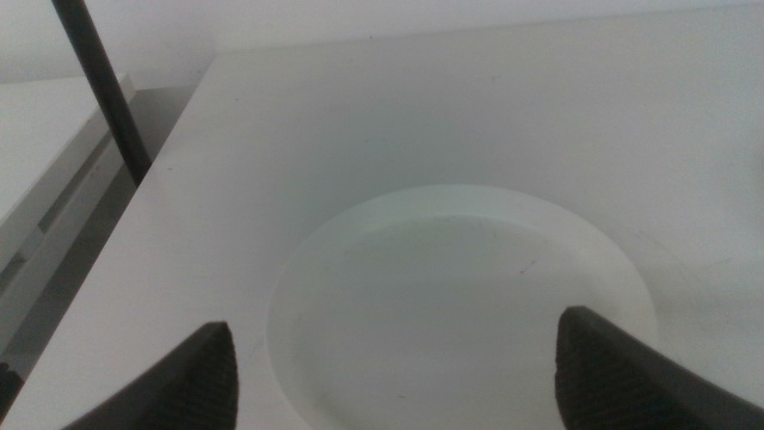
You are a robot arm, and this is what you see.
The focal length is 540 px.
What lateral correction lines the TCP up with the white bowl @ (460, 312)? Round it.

4 centimeters right.

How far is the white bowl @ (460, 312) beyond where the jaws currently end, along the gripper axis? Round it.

14 centimeters.

